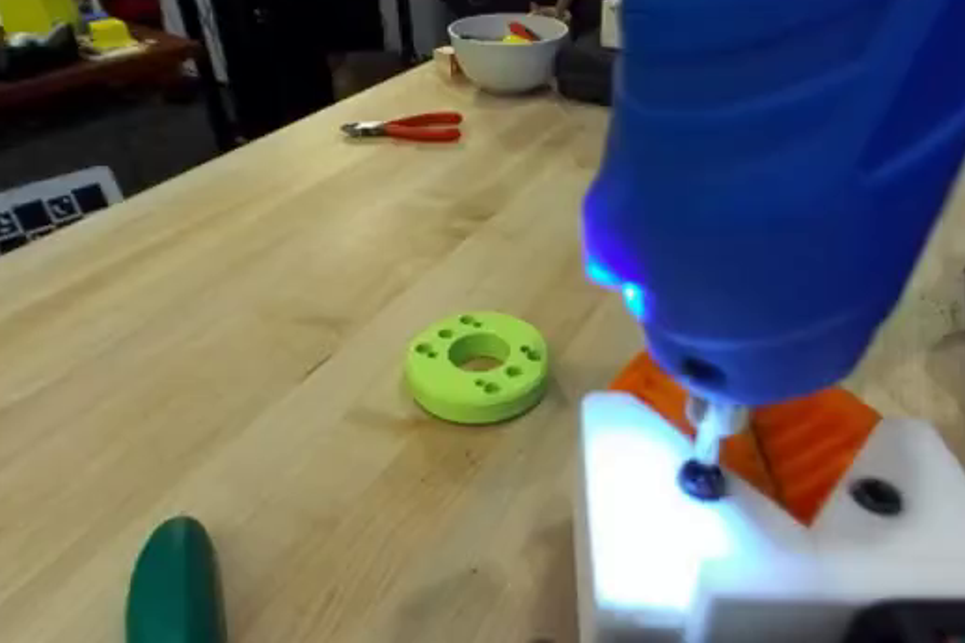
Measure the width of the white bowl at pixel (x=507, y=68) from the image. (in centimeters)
12.4 centimeters
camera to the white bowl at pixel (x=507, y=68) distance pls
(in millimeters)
825 millimeters
